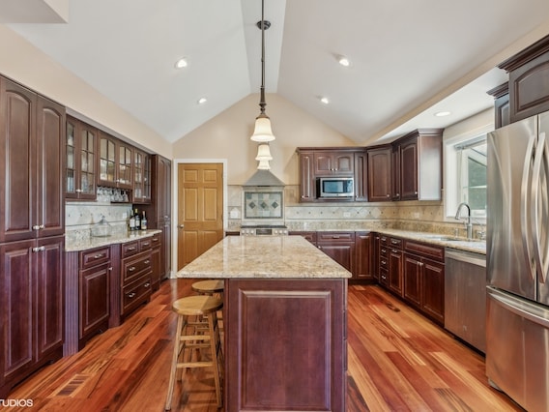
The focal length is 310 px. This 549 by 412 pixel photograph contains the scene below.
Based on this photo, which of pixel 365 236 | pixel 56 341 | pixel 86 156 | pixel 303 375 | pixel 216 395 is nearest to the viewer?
pixel 303 375

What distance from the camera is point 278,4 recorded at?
2993 mm

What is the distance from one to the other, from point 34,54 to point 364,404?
10.6 feet

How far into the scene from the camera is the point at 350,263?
4.93 meters

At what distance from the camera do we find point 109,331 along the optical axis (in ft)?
9.71

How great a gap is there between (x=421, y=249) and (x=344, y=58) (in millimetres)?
2239

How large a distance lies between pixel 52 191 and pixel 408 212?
4.73m

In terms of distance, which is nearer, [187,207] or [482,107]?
[482,107]

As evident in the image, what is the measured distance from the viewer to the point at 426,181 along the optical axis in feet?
13.4

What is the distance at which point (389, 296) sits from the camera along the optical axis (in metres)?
4.31

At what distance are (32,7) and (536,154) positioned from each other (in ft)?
9.51

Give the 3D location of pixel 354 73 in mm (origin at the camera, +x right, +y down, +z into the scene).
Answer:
(909, -1515, 3560)

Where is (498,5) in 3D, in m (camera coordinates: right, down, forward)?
(1.43, -1.29, 2.03)

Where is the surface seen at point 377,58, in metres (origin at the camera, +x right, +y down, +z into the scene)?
(1.02, -1.47, 3.10)

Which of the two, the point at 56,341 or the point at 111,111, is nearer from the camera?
the point at 56,341

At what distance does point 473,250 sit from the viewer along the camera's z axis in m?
2.59

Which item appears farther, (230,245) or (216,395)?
(230,245)

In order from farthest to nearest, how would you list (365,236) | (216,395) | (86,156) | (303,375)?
(365,236), (86,156), (216,395), (303,375)

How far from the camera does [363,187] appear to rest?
5.22 metres

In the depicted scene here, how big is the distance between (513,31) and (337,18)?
4.42ft

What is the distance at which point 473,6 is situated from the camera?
213cm

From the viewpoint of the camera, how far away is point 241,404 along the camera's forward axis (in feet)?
5.35

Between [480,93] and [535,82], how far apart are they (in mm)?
1071
